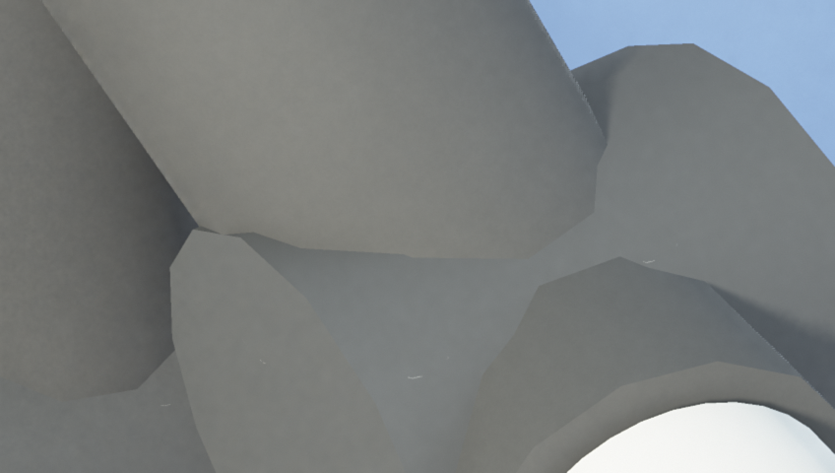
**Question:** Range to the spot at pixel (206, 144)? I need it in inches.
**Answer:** 12.3

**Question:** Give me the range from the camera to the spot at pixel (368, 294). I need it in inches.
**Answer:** 12.1

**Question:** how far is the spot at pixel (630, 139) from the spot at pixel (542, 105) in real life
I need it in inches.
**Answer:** 1.0

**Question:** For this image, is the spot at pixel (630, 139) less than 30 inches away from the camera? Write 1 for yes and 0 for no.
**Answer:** 1

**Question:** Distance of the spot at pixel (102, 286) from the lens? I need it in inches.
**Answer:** 15.1

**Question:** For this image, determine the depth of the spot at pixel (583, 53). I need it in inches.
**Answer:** 105.4

